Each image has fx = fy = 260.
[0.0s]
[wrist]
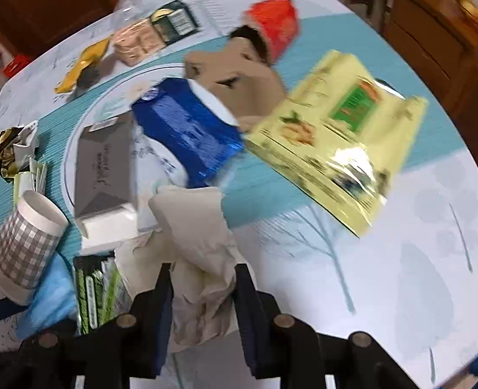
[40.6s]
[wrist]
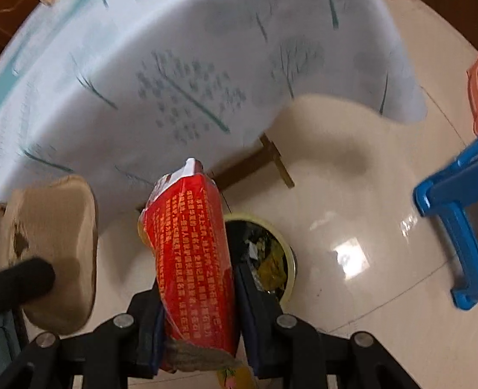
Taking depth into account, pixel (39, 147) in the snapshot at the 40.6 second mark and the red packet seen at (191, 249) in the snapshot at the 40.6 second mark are 7.2in apart.
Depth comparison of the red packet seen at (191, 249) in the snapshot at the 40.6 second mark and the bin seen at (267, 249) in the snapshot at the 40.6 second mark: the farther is the bin.
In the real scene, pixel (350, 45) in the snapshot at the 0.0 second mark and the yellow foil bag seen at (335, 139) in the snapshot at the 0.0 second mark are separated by 6.2in, point to point.
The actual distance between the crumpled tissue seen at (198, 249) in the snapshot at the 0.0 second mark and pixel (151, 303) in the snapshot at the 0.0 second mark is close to 1.3in.
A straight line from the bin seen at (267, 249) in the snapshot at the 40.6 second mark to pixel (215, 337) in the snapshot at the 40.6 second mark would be 21.7in long.
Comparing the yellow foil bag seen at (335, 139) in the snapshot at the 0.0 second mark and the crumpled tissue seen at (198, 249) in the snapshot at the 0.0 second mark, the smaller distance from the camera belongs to the crumpled tissue.
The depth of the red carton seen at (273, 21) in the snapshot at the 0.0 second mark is 8.7in.
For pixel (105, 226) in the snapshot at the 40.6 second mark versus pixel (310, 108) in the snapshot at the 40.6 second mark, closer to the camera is pixel (105, 226) in the snapshot at the 40.6 second mark.
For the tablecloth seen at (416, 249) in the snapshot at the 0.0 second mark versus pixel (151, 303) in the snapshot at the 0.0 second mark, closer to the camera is pixel (151, 303) in the snapshot at the 0.0 second mark.
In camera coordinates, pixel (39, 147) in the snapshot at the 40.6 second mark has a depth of 7.0in.
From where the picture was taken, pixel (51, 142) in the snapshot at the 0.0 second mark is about 10.2in away.
